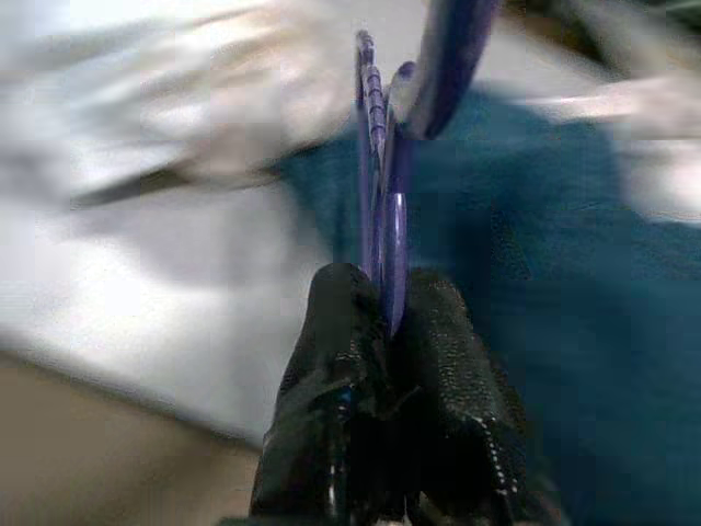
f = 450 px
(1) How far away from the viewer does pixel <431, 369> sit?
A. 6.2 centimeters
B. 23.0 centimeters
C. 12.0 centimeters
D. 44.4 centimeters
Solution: A
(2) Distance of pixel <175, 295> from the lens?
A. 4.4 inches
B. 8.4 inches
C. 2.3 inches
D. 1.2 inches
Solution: B
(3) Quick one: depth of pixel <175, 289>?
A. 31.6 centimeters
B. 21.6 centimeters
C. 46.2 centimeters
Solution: B
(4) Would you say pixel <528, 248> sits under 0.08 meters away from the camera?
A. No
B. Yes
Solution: A
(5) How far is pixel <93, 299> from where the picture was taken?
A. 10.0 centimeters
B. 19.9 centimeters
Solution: B
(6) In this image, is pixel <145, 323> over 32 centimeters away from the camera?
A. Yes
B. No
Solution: B
